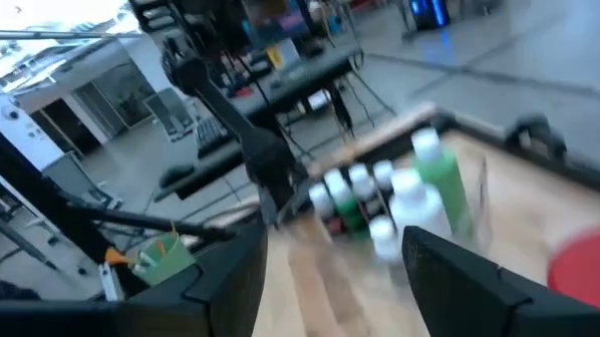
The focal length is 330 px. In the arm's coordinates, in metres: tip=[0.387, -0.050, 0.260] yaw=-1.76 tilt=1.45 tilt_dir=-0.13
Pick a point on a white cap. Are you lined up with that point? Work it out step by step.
White cap: pixel (427, 144)
Going straight down, the gripper lands: below the picture
Error right in the picture ≈ 0.078 m
Error up in the picture ≈ 0.236 m
Picture right, in the arm's axes = (cos(yaw), sin(yaw)) = (cos(-1.76), sin(-1.76)) = (-0.188, -0.982)
Picture up, in the arm's axes = (-sin(yaw), cos(yaw)) = (0.982, -0.188)
Move = error right × picture right + error up × picture up = 0.078 × (-0.188, -0.982) + 0.236 × (0.982, -0.188) = (0.217, -0.121) m
New position = tip + move = (0.387, -0.050) + (0.217, -0.121) = (0.604, -0.171) m
Distance to move = √(0.217² + (-0.121)²) = 0.248 m
Lined up (within 0.02 m)? 0.248 ≥ 0.02, so no
